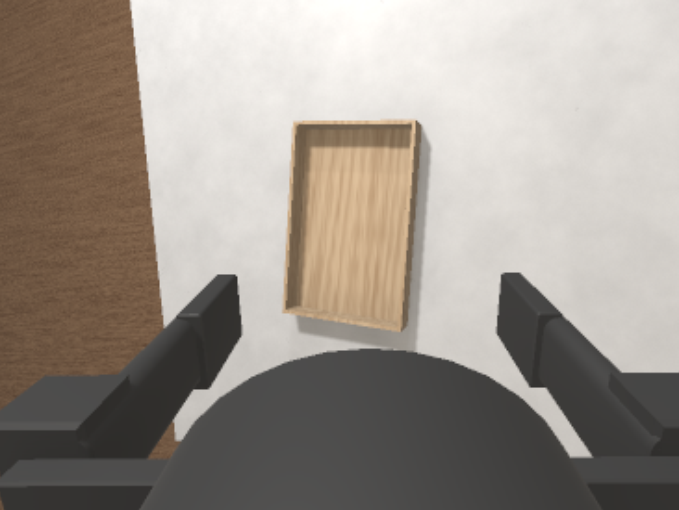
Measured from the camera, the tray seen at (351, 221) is 476 millimetres away.
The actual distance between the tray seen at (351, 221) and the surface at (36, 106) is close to 2127 millimetres.
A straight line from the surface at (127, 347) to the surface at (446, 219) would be 1767 millimetres long.
